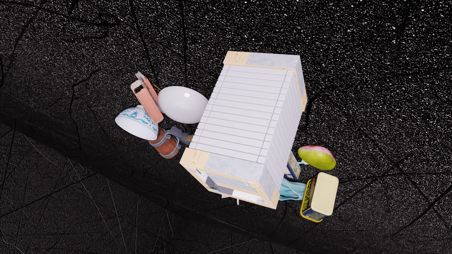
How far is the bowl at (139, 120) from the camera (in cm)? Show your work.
Opposite edges: (125, 109), (153, 140)
Actual size ≈ 13.7 cm
Apparent size = √((153 − 125)² + (140 − 109)²) = 42 px
Focal length ≈ 320 px
Distance = focal length × actual size ÷ apparent size = 320 × 13.7 ÷ 42 = 104.4 cm
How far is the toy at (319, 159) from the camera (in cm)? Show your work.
Opposite edges: (298, 148), (335, 164)
Actual size ≈ 11.0 cm
Apparent size = √((335 − 298)² + (164 − 148)²) = 40 px
Distance = focal length × actual size ÷ apparent size = 320 × 11.0 ÷ 40 = 88.0 cm
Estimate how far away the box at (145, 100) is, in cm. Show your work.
Opposite edges: (135, 74), (163, 118)
Actual size ≈ 14.6 cm
Apparent size = √((163 − 135)² + (118 − 74)²) = 52 px
Distance = focal length × actual size ÷ apparent size = 320 × 14.6 ÷ 52 = 89.8 cm
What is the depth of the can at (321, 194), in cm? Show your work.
Opposite edges: (325, 173), (314, 221)
Actual size ≈ 16.0 cm
Apparent size = √((325 − 314)² + (221 − 173)²) = 49 px
Distance = focal length × actual size ÷ apparent size = 320 × 16.0 ÷ 49 = 104.5 cm
